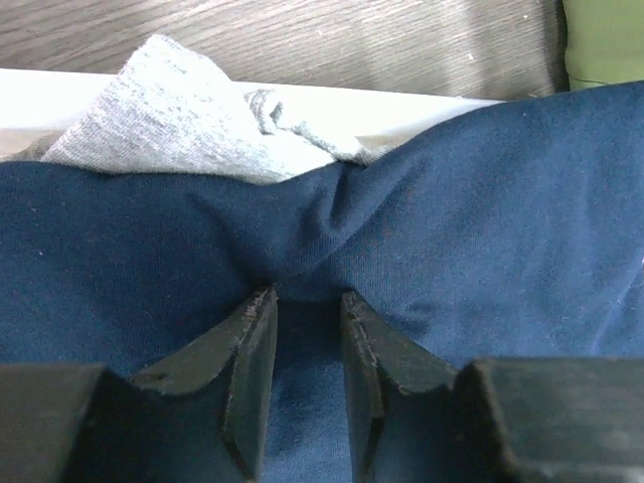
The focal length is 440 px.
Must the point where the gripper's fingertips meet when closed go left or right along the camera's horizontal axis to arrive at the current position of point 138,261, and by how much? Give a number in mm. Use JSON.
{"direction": "left", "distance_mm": 42}

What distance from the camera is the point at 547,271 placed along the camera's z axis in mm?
162

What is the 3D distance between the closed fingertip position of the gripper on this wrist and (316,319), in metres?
0.017

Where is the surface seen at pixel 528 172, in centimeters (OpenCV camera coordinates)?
(6.7, -2.3, 14.3)

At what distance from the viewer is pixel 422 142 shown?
129 millimetres

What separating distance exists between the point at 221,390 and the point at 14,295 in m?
0.071

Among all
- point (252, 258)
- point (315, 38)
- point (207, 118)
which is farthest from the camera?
point (315, 38)

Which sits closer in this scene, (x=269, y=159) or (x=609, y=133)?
(x=269, y=159)

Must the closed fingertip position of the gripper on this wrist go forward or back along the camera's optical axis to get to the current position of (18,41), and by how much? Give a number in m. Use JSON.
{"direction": "forward", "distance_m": 0.030}

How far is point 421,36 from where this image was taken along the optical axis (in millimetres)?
248

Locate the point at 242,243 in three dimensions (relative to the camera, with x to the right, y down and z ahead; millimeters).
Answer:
(-22, 0, 117)

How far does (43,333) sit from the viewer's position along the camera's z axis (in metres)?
0.109

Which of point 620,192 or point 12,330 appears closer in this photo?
point 12,330

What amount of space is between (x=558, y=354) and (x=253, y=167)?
0.153 m

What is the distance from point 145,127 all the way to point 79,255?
0.037 metres

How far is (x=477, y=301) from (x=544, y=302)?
34mm

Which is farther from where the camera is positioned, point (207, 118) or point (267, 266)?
point (267, 266)

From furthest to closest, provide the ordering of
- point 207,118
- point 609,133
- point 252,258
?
point 609,133, point 252,258, point 207,118

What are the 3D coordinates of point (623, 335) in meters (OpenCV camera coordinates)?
(0.137, 0.043, 0.198)

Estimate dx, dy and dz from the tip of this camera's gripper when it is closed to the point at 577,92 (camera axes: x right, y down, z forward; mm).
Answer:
(93, -70, 1)

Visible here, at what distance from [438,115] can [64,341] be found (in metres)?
0.131

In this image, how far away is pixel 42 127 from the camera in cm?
10.3

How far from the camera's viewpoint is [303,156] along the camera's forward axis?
0.120m

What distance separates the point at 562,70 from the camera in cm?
29.5

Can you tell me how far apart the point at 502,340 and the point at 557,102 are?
8.5cm

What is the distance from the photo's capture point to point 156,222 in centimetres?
11.0

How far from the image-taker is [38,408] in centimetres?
3.1
